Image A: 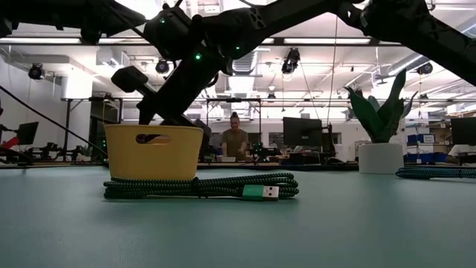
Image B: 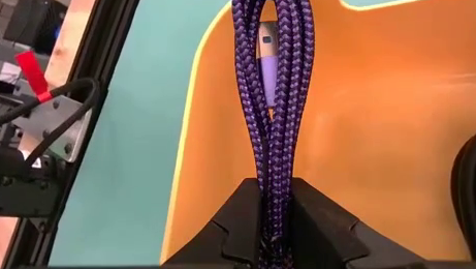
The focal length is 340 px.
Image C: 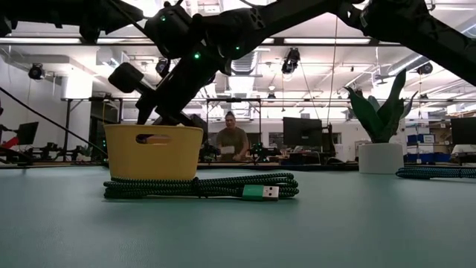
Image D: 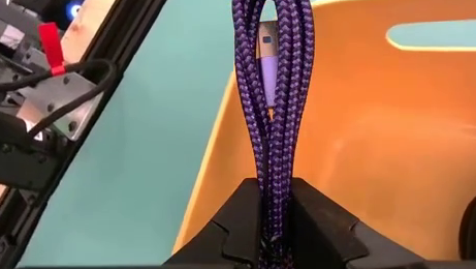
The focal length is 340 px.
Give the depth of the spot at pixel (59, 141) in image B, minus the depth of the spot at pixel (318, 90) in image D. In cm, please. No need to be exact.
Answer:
13
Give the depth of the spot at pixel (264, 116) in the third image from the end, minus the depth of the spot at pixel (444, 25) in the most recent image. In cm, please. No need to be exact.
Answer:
-6
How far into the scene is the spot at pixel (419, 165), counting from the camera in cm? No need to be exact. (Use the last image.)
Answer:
14
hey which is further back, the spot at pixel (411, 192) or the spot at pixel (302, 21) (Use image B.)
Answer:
spot at pixel (411, 192)
